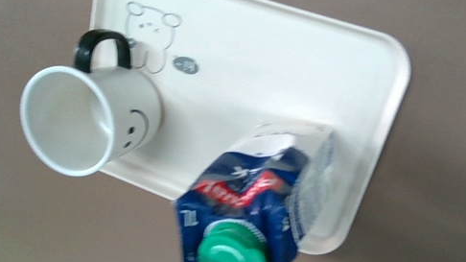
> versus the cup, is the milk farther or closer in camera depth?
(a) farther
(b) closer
b
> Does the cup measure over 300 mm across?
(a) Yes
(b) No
b
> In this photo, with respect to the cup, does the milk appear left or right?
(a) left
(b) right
b
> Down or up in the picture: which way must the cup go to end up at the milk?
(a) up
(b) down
b
